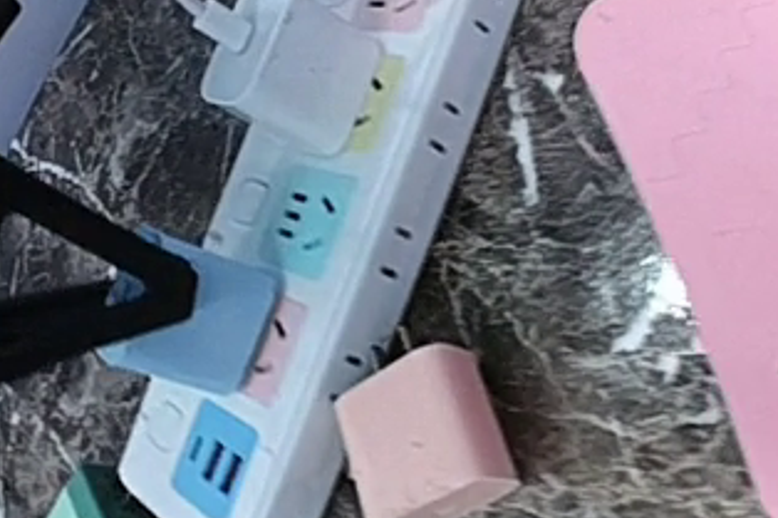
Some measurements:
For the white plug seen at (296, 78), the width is 4.4 centimeters.
